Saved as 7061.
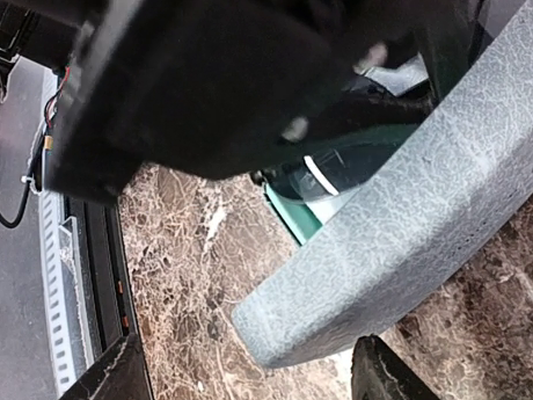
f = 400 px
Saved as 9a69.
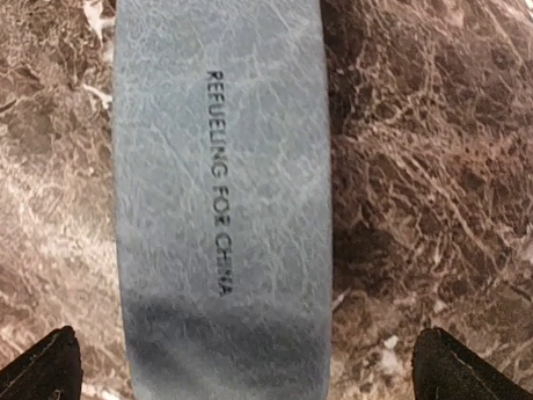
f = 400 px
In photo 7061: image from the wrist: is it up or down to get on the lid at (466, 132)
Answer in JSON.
{"value": "up"}
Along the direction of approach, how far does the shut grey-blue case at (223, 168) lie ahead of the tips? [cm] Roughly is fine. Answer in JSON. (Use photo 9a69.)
{"value_cm": 4}
